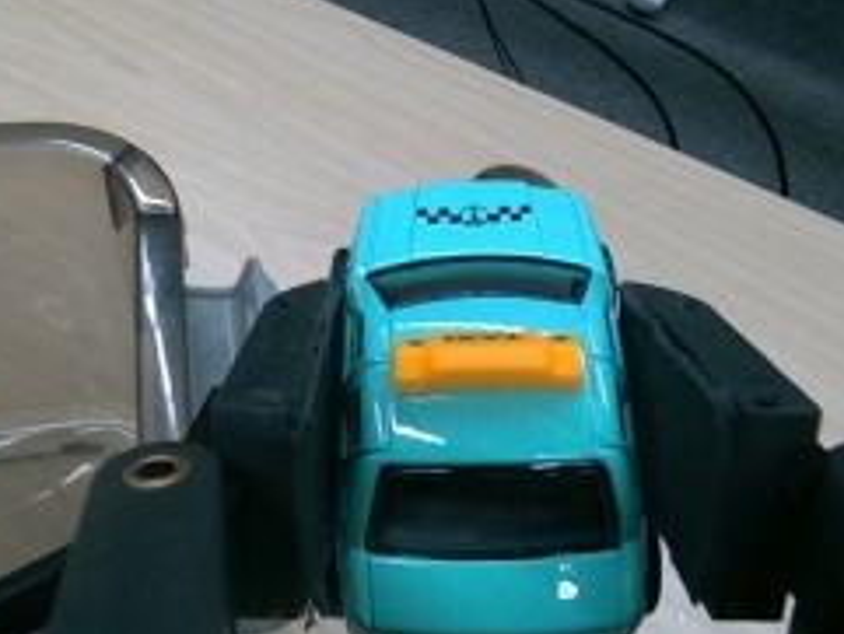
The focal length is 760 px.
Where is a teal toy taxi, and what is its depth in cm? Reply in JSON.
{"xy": [481, 411], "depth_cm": 7.7}
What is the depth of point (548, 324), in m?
0.083
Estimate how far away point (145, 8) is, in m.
0.432
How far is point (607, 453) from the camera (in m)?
0.075
